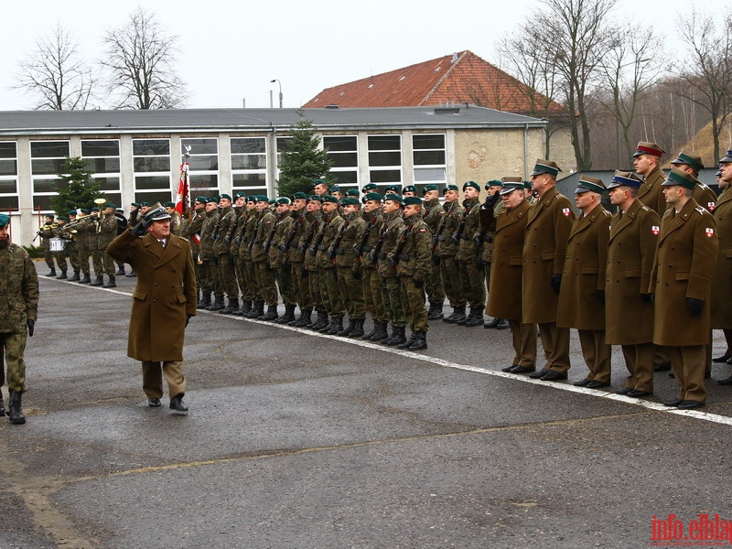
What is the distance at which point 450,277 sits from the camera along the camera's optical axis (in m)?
16.7

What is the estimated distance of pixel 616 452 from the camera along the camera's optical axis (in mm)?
7584

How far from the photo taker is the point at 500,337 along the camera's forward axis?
1436cm

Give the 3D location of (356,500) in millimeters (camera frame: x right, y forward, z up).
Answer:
(-59, 6554, -1380)

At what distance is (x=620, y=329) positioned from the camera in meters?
9.81

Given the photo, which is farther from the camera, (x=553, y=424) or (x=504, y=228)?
(x=504, y=228)

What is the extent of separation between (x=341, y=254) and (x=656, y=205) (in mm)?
5697

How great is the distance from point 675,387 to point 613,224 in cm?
166

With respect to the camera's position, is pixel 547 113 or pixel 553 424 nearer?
pixel 553 424

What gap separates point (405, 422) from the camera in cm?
887

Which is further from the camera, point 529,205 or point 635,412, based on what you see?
point 529,205

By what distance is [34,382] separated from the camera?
11.6m

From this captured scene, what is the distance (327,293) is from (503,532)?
9968mm

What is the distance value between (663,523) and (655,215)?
444 centimetres

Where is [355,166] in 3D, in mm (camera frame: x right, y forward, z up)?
(-470, 48029, 4800)

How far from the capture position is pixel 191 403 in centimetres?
1008

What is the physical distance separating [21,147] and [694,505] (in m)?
42.3

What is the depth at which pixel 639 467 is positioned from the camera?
715cm

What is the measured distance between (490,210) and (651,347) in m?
3.21

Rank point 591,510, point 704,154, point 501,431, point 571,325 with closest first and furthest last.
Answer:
point 591,510 → point 501,431 → point 571,325 → point 704,154

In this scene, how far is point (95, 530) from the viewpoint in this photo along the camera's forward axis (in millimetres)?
6149

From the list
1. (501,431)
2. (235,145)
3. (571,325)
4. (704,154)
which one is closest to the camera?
(501,431)

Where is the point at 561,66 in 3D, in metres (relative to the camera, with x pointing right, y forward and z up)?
(9.13, 50.37, 9.73)
